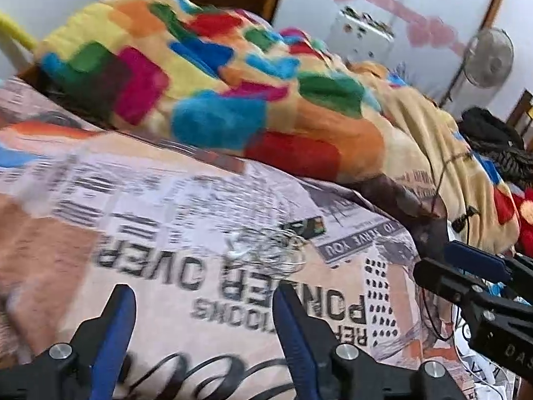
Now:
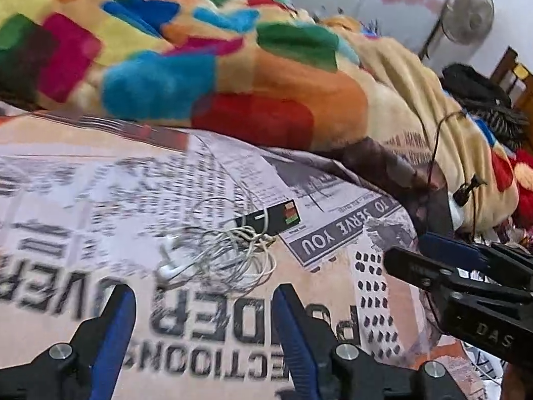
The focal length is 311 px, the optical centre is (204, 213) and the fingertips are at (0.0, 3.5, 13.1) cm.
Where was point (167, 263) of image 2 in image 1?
[231, 251]
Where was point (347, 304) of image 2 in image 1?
[357, 294]
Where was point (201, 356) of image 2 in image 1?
[253, 315]
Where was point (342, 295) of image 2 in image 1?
[354, 287]
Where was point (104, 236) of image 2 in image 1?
[186, 229]
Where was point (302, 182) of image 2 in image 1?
[328, 205]
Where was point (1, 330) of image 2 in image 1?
[102, 288]
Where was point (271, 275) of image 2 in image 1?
[304, 266]
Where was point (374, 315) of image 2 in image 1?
[378, 305]
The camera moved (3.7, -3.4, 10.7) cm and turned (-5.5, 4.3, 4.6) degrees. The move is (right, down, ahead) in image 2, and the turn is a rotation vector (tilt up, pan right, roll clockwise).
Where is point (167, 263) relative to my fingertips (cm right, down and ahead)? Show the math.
In image 1: (231, 251)
Lens distortion: small
With the camera's turn undone = (231, 251) rotated by (5.5, -4.3, -4.6) degrees = (209, 220)
Shift in y = 220 - 263 = -43 px
Pixels from centre = 220 - 213 = 7 px
Depth = (focal length * move down - pixels from centre * move ahead) / shift = (311 * (-3.4) - 7 * 10.7) / (-43) = (-1057.4 - 74.9) / (-43) = -1132.3 / (-43) = 26.3 cm
Right of the camera = (x - centre x) * depth / focal length = (167 - 204) * 26.3 / 311 = -3.1 cm
Down from the camera = (y - centre y) * depth / focal length = (263 - 213) * 26.3 / 311 = 4.2 cm
From the fingertips = (right, down, depth) - fingertips = (-3.1, 4.2, 26.3) - (0.0, 3.5, 13.1) = (-3.1, 0.7, 13.2) cm
If I closed now, would that point be between the fingertips? no
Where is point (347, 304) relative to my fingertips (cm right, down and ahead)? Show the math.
In image 1: (357, 294)
Lens distortion: large, but it mostly cancels out here
With the camera's turn undone = (357, 294) rotated by (5.5, -4.3, -4.6) degrees = (331, 250)
Shift in y = 250 - 304 = -54 px
Pixels from centre = 250 - 213 = 37 px
Depth = (focal length * move down - pixels from centre * move ahead) / shift = (311 * (-3.4) - 37 * 10.7) / (-54) = (-1057.4 - 395.9) / (-54) = -1453.3 / (-54) = 26.9 cm
Right of the camera ~ 13.7 cm
Down from the camera ~ 8.8 cm
From the fingertips = (right, down, depth) - fingertips = (13.7, 8.8, 26.9) - (0.0, 3.5, 13.1) = (13.7, 5.3, 13.8) cm
If I closed now, would that point be between the fingertips? no
